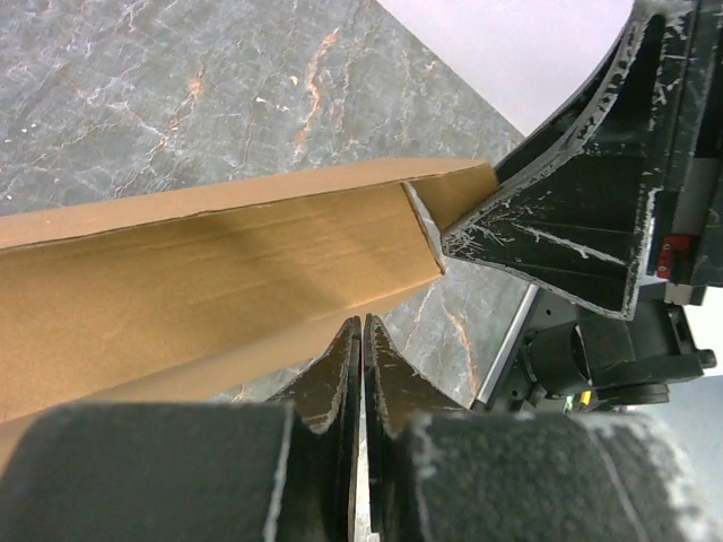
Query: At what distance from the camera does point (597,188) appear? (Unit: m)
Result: 0.14
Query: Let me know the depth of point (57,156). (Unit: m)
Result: 0.32
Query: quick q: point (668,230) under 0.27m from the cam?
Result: yep
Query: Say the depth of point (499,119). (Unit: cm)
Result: 55
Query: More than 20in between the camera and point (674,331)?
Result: nope
